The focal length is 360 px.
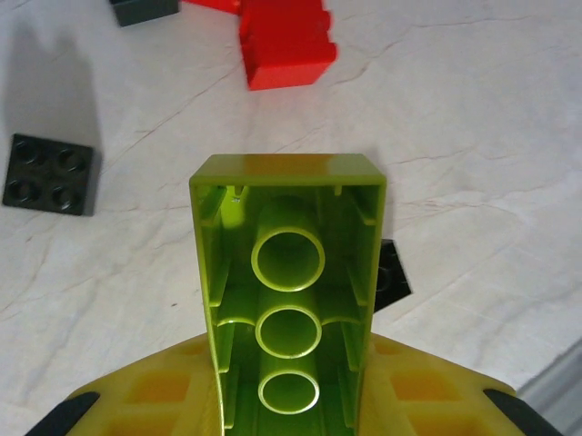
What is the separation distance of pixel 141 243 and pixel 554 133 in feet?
0.920

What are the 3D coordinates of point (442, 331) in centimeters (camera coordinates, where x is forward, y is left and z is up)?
(22.5, -9.9, -7.1)

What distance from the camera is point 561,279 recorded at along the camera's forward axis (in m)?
0.250

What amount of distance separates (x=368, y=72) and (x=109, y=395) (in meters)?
0.207

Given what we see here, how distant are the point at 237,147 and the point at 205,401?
0.144 metres

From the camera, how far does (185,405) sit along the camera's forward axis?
6.0 centimetres

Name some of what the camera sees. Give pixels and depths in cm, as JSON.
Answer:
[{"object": "lime-green brick", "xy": [289, 272], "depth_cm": 7.1}]

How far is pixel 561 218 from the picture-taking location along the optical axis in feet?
0.820

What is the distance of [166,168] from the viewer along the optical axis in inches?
7.18

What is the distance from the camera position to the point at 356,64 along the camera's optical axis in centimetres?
21.0

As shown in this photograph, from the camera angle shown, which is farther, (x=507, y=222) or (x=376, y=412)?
(x=507, y=222)

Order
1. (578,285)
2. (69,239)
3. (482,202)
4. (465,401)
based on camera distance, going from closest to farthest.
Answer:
1. (465,401)
2. (69,239)
3. (482,202)
4. (578,285)

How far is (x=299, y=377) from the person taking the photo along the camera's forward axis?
84 millimetres

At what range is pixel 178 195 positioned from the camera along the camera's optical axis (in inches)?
7.24

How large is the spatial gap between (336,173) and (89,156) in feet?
0.443

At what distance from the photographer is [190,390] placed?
0.211 feet

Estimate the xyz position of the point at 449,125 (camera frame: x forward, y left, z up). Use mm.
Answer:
(226, -104, 60)

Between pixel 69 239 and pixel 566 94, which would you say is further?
pixel 566 94
